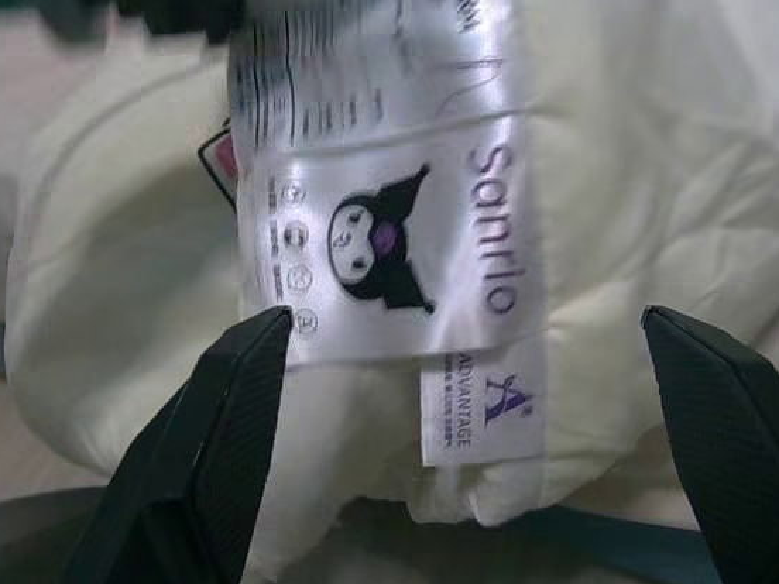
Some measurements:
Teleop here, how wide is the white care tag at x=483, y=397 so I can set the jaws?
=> Roughly 3.3 cm.
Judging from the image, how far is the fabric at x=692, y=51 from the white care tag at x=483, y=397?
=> I'd say 11.2 cm.
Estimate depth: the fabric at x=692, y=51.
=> Roughly 15.9 cm from the viewpoint.
